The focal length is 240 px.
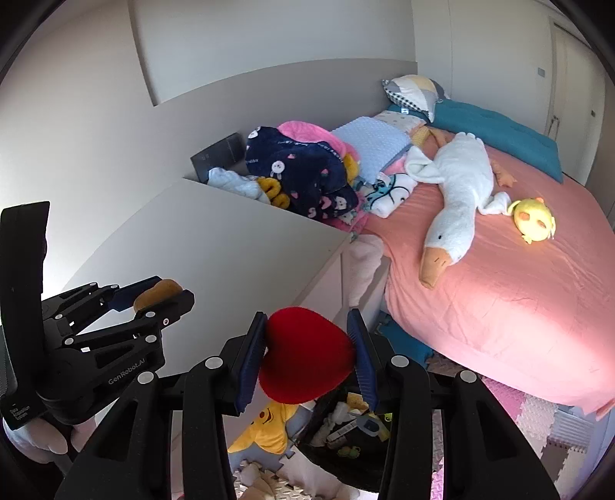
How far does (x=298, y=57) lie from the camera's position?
643 millimetres

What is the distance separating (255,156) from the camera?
598mm

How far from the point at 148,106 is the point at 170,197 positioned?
0.803 feet

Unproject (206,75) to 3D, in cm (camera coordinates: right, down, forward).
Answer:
(-27.0, -49.3, 45.1)

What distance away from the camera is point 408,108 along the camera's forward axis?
4.141 ft

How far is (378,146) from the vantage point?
30.09 inches

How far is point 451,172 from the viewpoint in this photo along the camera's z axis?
0.70 metres

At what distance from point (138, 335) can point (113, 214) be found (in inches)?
19.87

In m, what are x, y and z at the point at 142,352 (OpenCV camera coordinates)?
(-0.084, 0.048, 0.092)

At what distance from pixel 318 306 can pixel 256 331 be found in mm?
241

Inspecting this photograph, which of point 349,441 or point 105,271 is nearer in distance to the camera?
point 105,271

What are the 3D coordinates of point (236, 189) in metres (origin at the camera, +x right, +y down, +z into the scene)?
(-0.160, -0.155, 0.503)

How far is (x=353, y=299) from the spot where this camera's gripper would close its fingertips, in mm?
480

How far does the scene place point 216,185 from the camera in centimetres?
58.7

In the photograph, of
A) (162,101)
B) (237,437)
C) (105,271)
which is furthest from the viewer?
(162,101)

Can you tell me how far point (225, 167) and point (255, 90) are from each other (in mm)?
272

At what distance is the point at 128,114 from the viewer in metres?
0.34

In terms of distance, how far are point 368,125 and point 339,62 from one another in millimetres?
382

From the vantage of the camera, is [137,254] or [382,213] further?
[382,213]

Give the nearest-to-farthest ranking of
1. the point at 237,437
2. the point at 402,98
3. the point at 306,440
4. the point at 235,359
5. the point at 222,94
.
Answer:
1. the point at 235,359
2. the point at 237,437
3. the point at 222,94
4. the point at 306,440
5. the point at 402,98

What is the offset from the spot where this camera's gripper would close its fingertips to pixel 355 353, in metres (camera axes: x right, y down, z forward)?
(0.020, 0.005, -0.033)

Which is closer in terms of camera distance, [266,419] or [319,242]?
[319,242]

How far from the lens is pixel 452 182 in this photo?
680mm

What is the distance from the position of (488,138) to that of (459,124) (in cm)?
22.5

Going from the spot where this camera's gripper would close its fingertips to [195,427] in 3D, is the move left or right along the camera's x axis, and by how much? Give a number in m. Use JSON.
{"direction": "left", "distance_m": 0.030}

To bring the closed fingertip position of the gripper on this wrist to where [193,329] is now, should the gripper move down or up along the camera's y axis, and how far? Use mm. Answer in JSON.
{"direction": "down", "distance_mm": 48}

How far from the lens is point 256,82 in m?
0.58
